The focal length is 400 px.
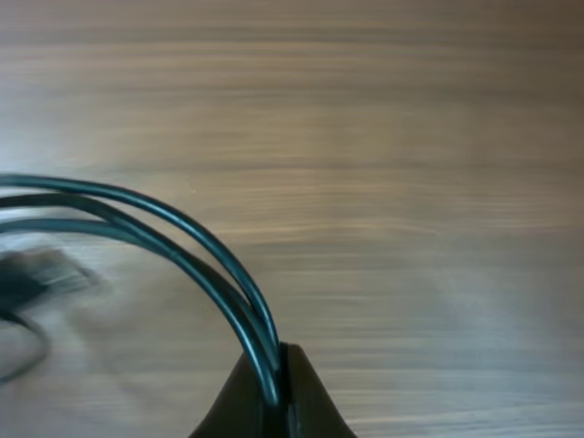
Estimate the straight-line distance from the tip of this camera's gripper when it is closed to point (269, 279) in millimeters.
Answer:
171

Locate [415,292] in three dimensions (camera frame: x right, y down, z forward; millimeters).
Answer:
(84, 50, 273)

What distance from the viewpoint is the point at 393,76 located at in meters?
0.30

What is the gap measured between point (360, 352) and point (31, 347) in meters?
0.21

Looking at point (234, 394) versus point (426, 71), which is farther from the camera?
point (426, 71)

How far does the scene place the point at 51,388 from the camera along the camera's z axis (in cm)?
24.0

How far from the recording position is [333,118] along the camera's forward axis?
0.958 feet

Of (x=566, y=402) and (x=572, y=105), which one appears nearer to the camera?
(x=566, y=402)

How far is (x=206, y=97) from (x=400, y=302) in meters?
0.20

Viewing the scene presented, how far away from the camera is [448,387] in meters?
0.26

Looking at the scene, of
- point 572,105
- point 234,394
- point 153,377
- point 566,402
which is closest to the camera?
point 234,394

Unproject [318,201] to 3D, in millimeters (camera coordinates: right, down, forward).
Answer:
(18, -12, 279)

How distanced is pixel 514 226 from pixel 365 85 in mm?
149

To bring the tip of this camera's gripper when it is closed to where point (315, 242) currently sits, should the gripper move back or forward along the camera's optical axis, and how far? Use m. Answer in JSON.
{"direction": "forward", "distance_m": 0.179}

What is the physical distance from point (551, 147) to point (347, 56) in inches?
6.66

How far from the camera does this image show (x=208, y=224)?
0.883 feet

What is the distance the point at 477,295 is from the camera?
27.7 centimetres

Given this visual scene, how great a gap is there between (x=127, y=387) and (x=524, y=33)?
395mm

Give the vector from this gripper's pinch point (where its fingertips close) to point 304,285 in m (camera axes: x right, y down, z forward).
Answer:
(0.012, 0.010, 0.172)

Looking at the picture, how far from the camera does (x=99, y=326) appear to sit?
25.0 centimetres

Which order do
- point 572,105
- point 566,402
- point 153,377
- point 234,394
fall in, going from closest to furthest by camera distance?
point 234,394, point 153,377, point 566,402, point 572,105

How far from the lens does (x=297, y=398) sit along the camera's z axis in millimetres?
67

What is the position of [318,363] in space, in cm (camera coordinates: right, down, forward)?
(1.7, 9.4, 25.8)

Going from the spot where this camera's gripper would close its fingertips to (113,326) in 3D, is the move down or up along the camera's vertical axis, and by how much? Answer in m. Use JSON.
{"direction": "down", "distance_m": 0.035}

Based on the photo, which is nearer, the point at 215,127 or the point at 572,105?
the point at 215,127

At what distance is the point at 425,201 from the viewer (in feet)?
0.94

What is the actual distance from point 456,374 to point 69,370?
0.25 m
